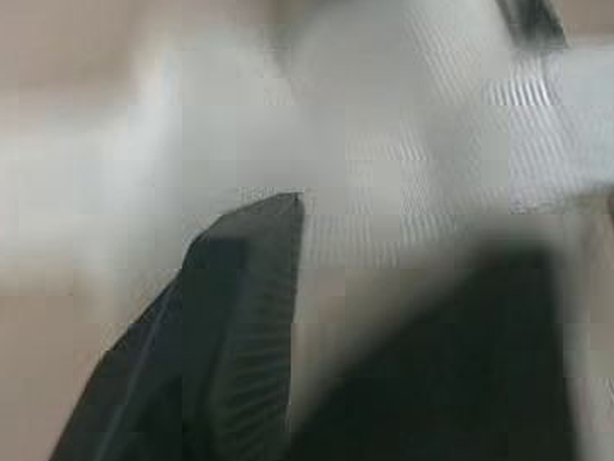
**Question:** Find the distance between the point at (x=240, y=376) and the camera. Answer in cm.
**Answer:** about 6.8 cm

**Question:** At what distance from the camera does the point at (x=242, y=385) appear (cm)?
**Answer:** about 6.9 cm

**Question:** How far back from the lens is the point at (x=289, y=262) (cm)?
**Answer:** about 9.0 cm

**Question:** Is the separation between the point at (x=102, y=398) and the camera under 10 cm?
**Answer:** yep

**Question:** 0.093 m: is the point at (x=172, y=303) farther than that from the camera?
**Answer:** nope

